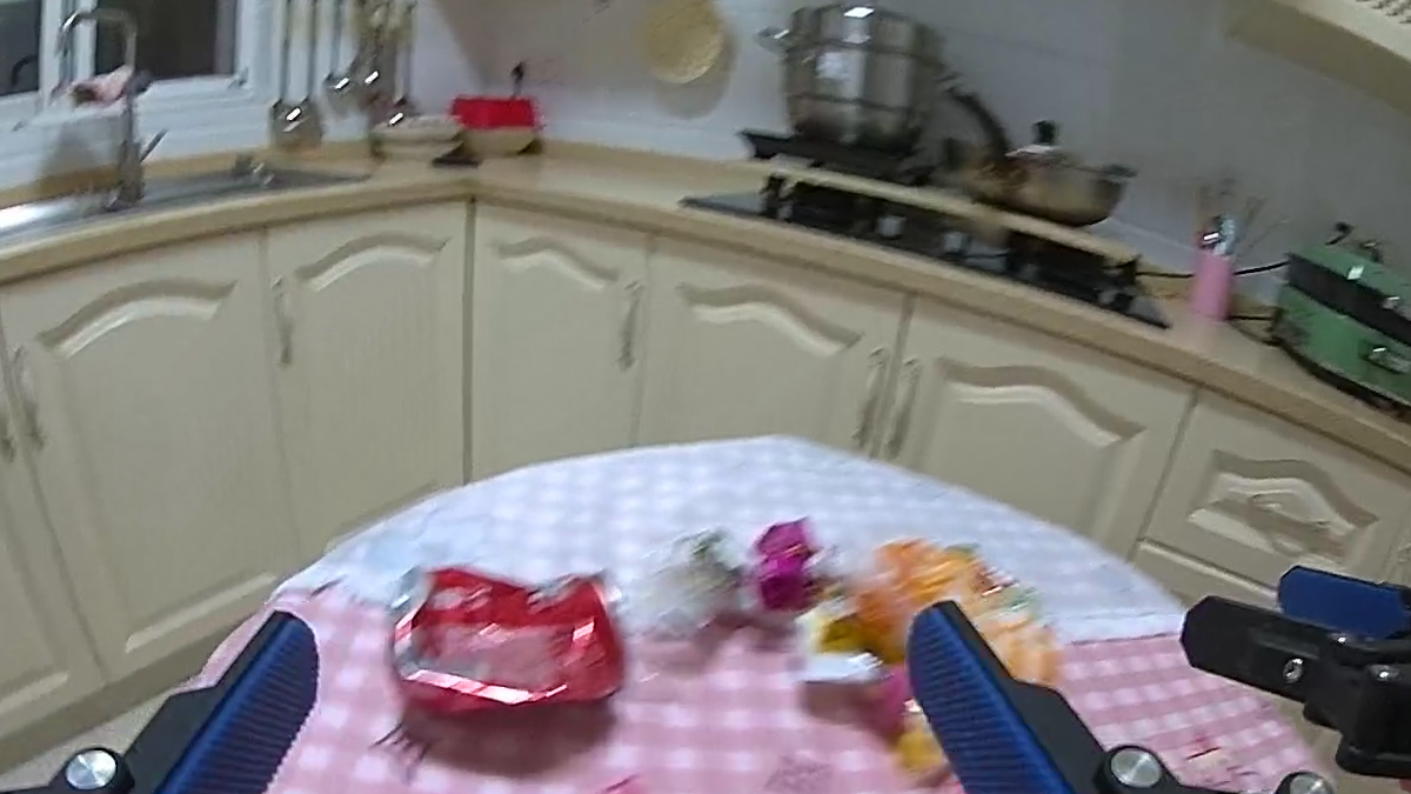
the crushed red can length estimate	9 cm
